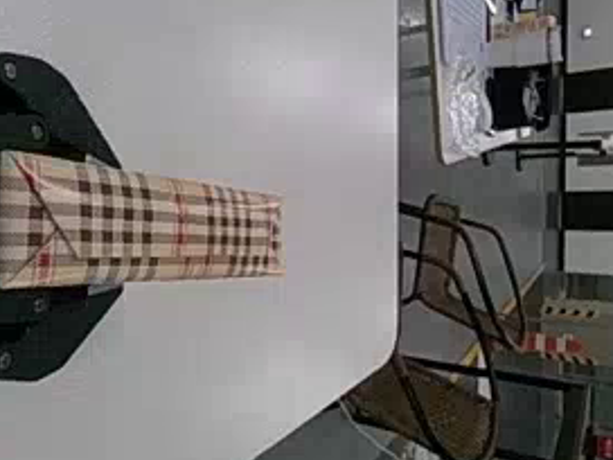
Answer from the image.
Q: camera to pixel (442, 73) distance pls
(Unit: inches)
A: 40
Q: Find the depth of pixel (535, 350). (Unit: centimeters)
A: 431
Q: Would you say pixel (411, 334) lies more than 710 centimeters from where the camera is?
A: nope
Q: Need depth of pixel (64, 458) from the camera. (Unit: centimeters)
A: 24
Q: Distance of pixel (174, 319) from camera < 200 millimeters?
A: nope
